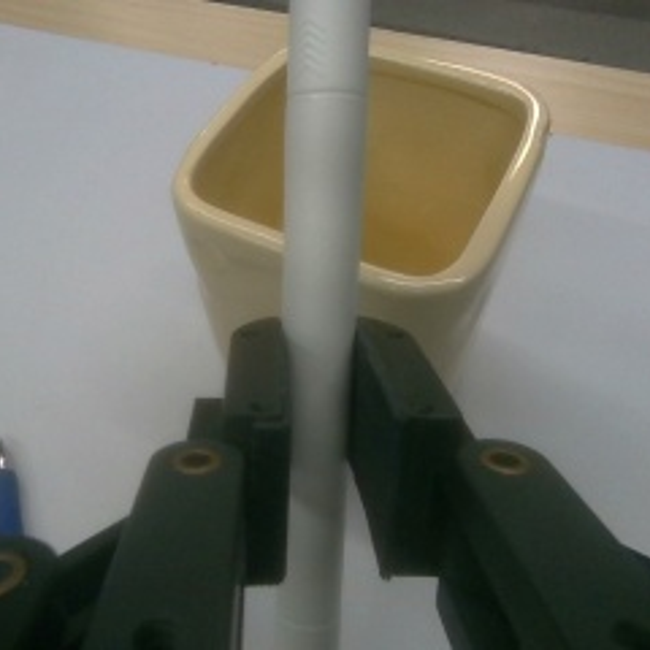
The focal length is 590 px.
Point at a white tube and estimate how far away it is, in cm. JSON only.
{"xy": [337, 50], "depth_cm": 8.4}
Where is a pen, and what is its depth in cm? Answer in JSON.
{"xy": [1, 483], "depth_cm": 22.1}
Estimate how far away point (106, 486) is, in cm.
22.6
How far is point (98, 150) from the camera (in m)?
0.33
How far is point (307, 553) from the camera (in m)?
0.10
